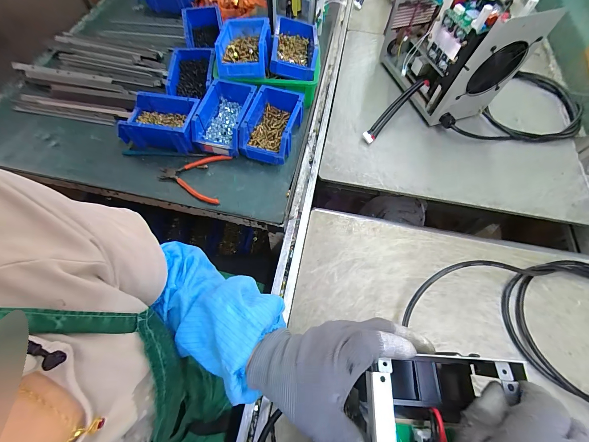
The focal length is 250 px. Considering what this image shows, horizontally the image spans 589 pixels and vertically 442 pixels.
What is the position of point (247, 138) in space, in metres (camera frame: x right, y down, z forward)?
(-0.101, -0.176, 0.536)

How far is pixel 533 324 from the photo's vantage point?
0.43m

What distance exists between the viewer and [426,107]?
0.65 meters

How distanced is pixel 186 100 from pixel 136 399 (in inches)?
20.75

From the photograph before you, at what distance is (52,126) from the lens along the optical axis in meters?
0.58

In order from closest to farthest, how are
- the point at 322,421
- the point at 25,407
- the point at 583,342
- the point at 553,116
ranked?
the point at 25,407 < the point at 322,421 < the point at 583,342 < the point at 553,116

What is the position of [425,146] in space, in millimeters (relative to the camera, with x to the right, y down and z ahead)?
(321, -183, 610)

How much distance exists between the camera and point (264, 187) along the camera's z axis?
52.6 centimetres

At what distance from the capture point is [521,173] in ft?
1.87

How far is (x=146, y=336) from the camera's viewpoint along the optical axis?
22.1 cm

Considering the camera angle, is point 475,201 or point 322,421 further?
point 475,201

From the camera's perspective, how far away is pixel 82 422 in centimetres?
17.0

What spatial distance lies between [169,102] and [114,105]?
0.16 metres

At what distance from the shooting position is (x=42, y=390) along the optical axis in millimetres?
157

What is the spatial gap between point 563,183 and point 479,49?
36.8 cm

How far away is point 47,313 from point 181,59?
0.65m

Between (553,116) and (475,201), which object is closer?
(475,201)

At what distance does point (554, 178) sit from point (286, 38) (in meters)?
0.71

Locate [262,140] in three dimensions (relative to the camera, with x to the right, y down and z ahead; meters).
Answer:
(-0.071, -0.174, 0.541)

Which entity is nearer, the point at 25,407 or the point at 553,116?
the point at 25,407

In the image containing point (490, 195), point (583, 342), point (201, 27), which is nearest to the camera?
point (583, 342)

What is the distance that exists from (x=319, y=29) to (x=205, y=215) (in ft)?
2.14

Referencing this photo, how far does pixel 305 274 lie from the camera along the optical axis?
470 mm
